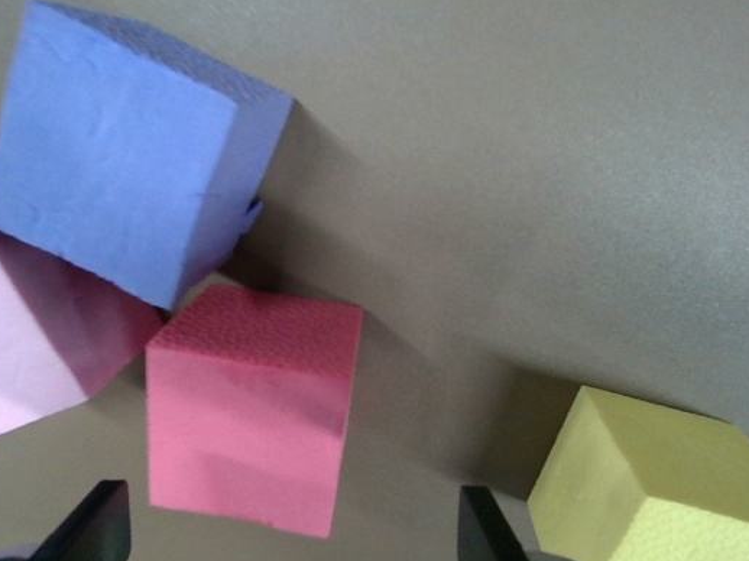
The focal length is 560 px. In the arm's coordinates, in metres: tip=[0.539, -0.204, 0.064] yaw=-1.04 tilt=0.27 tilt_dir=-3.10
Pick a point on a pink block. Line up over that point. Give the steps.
Pink block: at (249, 375)
Where the gripper would land: (301, 491)
Offset right in the image ≈ -0.013 m
Offset up in the image ≈ 0.039 m
Image right, in the arm's axes = (cos(yaw), sin(yaw)) = (cos(-1.04), sin(-1.04)) = (0.506, -0.862)
Image up, in the arm's axes = (-sin(yaw), cos(yaw)) = (0.862, 0.506)
Move = offset right × image right + offset up × image up = -0.013 × (0.506, -0.862) + 0.039 × (0.862, 0.506) = (0.027, 0.031) m
New position = tip + move = (0.539, -0.204) + (0.027, 0.031) = (0.566, -0.173) m
Distance to move = √(0.027² + 0.031²) = 0.041 m
Lined up before moving (within 0.02 m)? 0.041 ≥ 0.02, so no
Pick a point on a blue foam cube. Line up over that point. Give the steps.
Blue foam cube: at (133, 148)
Where the gripper would land: (301, 491)
Offset right in the image ≈ -0.039 m
Offset up in the image ≈ 0.103 m
Image right, in the arm's axes = (cos(yaw), sin(yaw)) = (cos(-1.04), sin(-1.04)) = (0.506, -0.862)
Image up, in the arm's axes = (-sin(yaw), cos(yaw)) = (0.862, 0.506)
Move = offset right × image right + offset up × image up = -0.039 × (0.506, -0.862) + 0.103 × (0.862, 0.506) = (0.069, 0.086) m
New position = tip + move = (0.539, -0.204) + (0.069, 0.086) = (0.608, -0.118) m
Distance to move = √(0.069² + 0.086²) = 0.110 m
Lined up before moving (within 0.02 m)? 0.110 ≥ 0.02, so no
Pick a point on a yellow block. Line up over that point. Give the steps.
Yellow block: at (658, 495)
Where the gripper would land: (301, 491)
Offset right in the image ≈ 0.103 m
Offset up in the image ≈ 0.008 m
Image right, in the arm's axes = (cos(yaw), sin(yaw)) = (cos(-1.04), sin(-1.04)) = (0.506, -0.862)
Image up, in the arm's axes = (-sin(yaw), cos(yaw)) = (0.862, 0.506)
Move = offset right × image right + offset up × image up = 0.103 × (0.506, -0.862) + 0.008 × (0.862, 0.506) = (0.059, -0.085) m
New position = tip + move = (0.539, -0.204) + (0.059, -0.085) = (0.598, -0.289) m
Distance to move = √(0.059² + (-0.085)²) = 0.103 m
Lined up before moving (within 0.02 m)? 0.103 ≥ 0.02, so no
